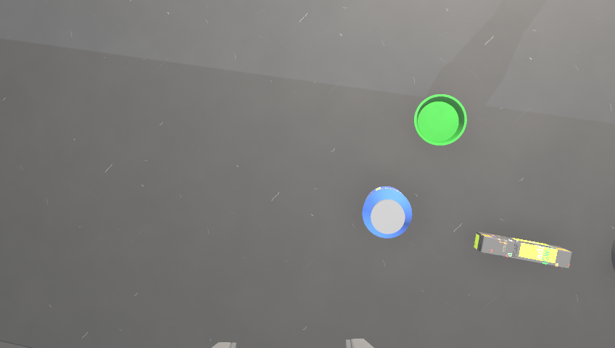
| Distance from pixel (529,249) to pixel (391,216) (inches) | 6.4 |
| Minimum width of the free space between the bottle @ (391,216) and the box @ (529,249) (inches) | 3.0 |
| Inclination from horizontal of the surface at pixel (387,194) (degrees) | 65 |
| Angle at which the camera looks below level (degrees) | 82 |
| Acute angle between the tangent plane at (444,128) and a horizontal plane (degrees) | 0 |
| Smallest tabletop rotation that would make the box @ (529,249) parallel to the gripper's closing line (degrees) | 12 |
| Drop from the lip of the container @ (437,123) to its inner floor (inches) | 0.8 |
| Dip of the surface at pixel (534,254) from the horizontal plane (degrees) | 0 |
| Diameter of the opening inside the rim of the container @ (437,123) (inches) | 1.9 |
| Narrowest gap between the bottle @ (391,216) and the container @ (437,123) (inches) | 2.3 |
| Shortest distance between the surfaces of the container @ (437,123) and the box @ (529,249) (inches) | 3.9 |
